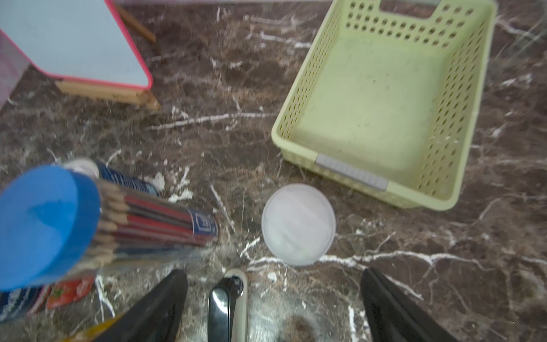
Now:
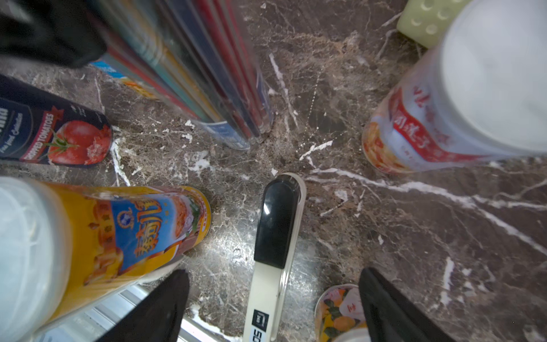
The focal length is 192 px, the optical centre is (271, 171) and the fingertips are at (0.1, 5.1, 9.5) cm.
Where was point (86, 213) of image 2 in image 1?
out of view
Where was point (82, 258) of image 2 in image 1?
out of view
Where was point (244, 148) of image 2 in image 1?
[200, 256]
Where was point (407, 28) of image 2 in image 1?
[288, 159]
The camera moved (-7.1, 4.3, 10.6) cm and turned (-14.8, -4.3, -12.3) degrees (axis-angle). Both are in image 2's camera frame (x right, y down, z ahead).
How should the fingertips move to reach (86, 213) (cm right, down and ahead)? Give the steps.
Same point in image 1: out of view, so can't triangulate
Depth ≈ 9.3 cm
Right of the camera = (x − centre x) × depth ÷ focal length = (86 − 271) × 9.3 ÷ 192 = -9.0 cm
Down from the camera = (y − centre y) × depth ÷ focal length = (213 − 171) × 9.3 ÷ 192 = 2.0 cm
From the fingertips = (right, down, depth) − fingertips = (-9.0, 2.0, 9.3) − (0.1, 5.1, 9.5) = (-9.1, -3.1, -0.2) cm
Between the fingers? no
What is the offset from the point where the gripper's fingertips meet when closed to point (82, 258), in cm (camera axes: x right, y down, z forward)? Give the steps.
Same point in image 1: out of view, so can't triangulate
Depth ≈ 8.7 cm
Right of the camera ≈ -8.6 cm
Down from the camera ≈ 3.7 cm
From the fingertips = (right, down, depth) − fingertips = (-8.6, 3.7, 8.7) − (0.1, 5.1, 9.5) = (-8.7, -1.4, -0.8) cm
Between the fingers? no
